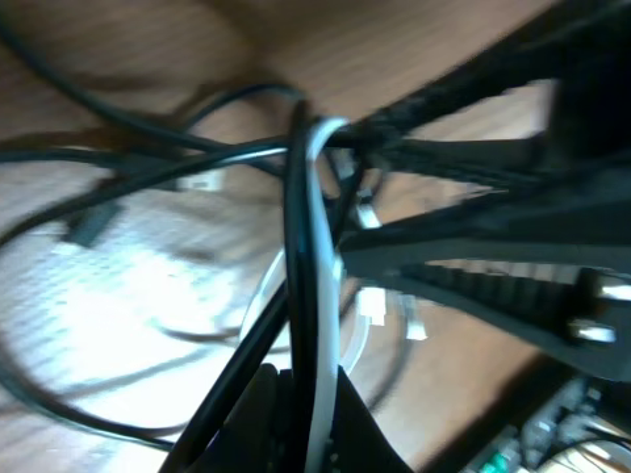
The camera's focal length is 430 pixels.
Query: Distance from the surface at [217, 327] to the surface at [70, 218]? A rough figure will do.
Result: 8 cm
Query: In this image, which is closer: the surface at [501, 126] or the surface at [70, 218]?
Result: the surface at [70, 218]
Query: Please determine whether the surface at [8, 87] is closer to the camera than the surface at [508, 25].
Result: yes
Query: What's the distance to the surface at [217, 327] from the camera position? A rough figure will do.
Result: 20 cm
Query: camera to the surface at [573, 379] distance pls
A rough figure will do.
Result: 35 cm
